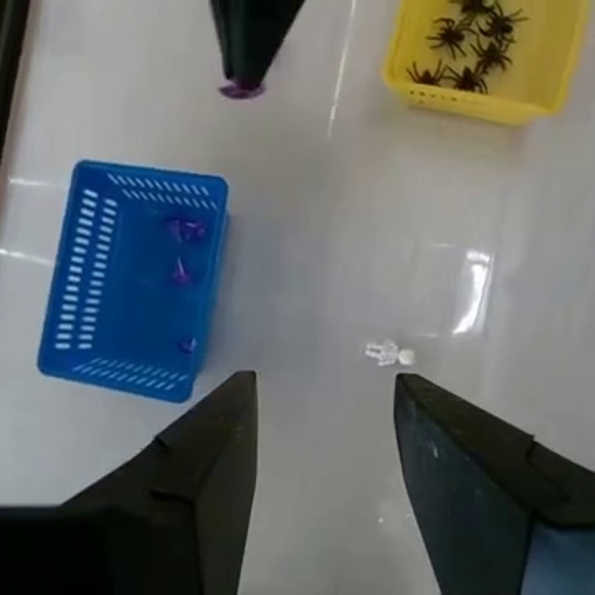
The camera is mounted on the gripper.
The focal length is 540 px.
**Question:** Looking at this photo, which direction (right or left) should the gripper shift to line up with the yellow basket located at x=541, y=80?
(A) left
(B) right
**Answer:** B

**Question:** Seen in the photo, is the yellow basket located at x=541, y=80 positioned left or right of the blue basket located at x=139, y=255?
(A) left
(B) right
**Answer:** B

**Question:** Should the gripper move up or down in the image if it needs to get away from the yellow basket located at x=541, y=80?
(A) up
(B) down
**Answer:** B

